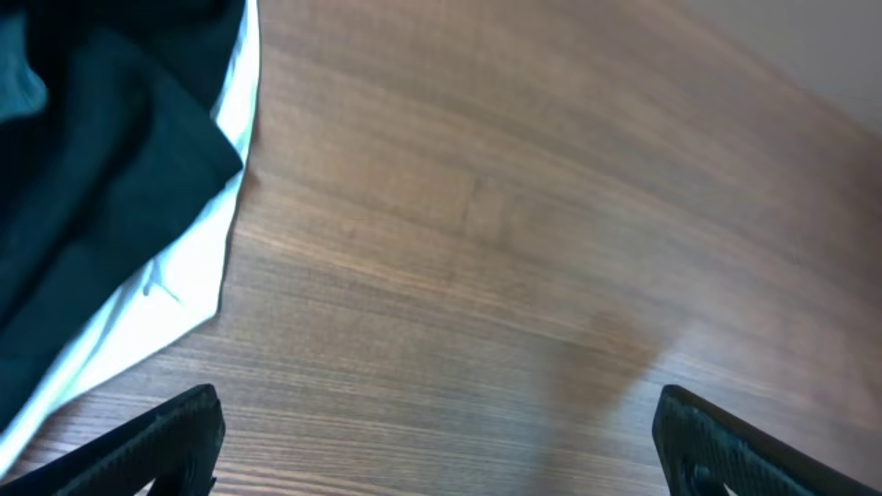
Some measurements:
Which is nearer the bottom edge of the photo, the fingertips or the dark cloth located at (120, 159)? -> the fingertips
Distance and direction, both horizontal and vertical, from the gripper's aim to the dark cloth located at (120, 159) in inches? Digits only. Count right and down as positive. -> (-6.3, -0.6)
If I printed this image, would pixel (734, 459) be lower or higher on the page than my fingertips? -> lower
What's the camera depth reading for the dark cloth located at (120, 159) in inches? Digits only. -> 8.6
